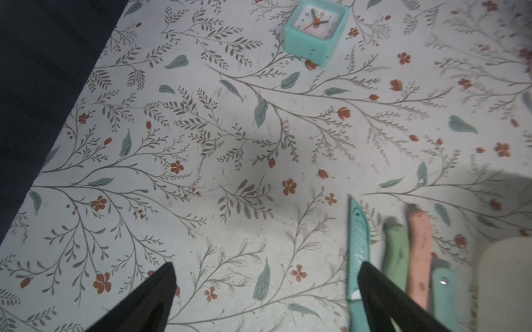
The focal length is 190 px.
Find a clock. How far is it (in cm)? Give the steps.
Pixel: (318, 17)
Edges: (289, 18), (339, 38)
Span in the image = sqrt((339 - 289)**2 + (38 - 18)**2) = 54 px
Actual span ~ 6.3 cm
Distance = focal length * actual span / span in the image = 190 * 6.3 / 54 = 22.2 cm
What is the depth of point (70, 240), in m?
0.195
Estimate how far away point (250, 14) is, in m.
0.259
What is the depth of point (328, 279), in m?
0.178
